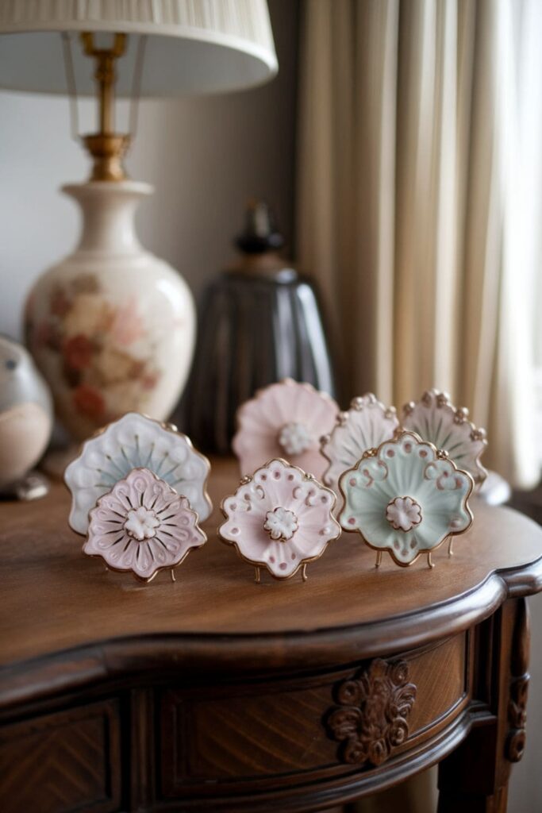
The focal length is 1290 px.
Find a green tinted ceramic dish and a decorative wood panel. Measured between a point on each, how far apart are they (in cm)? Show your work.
Green tinted ceramic dish: pixel (405, 498), depth ≈ 111.2 cm
Decorative wood panel: pixel (292, 724), depth ≈ 105.8 cm
Difference in the image plane ≈ 20.7 cm
Depth difference = 111.2 - 105.8 = 5.4 cm
Straight-line distance = sqrt(difference in the image plane^2 + depth difference^2) = sqrt(20.7^2 + 5.4^2) = 21.4 cm
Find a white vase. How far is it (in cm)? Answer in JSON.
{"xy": [111, 319], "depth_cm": 140.2}
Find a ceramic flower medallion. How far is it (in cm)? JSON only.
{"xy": [136, 454], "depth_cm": 116.3}
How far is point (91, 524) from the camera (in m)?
1.11
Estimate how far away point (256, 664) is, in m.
1.01
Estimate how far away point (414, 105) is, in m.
1.54
